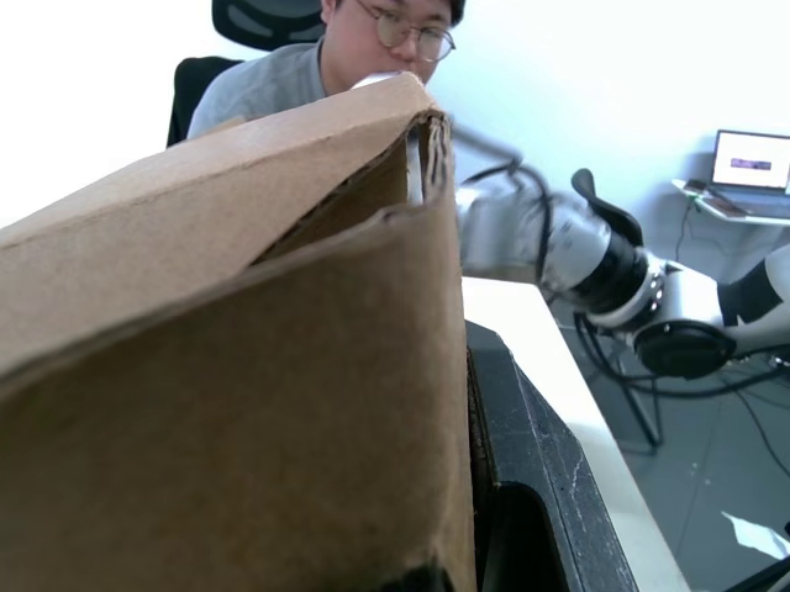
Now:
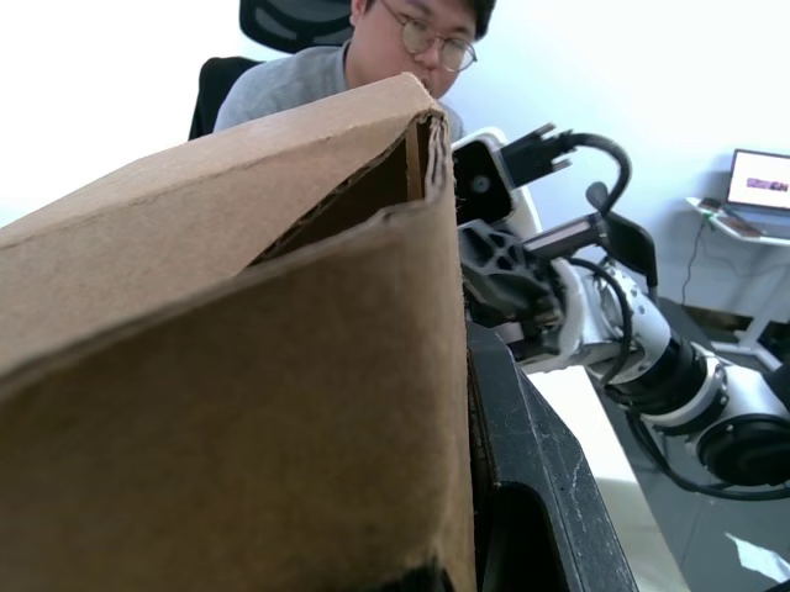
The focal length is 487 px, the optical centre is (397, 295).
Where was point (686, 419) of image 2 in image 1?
moved
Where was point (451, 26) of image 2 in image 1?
[425, 15]
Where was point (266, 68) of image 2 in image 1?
[239, 70]
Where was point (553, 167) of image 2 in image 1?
moved
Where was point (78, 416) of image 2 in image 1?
on the gripper
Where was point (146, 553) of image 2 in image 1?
on the gripper
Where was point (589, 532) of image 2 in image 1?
on the gripper
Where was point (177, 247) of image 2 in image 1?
on the gripper
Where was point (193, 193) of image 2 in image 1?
on the gripper
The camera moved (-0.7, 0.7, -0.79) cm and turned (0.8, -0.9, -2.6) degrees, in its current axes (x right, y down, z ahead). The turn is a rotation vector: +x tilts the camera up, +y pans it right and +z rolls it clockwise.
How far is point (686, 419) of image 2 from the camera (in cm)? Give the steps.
Match in image 1: it moved, so can't triangulate
Depth ≈ 33.5 cm
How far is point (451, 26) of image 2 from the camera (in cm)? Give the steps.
Match in image 1: (425, 15)
Lens distortion: small
Corrected for the turn = (425, 15) rotated by (-0.8, 0.9, 2.6) degrees = (445, 25)
Disparity in x = 445 − 451 = -6 px, too small to triangulate
Depth ≈ 67.7 cm
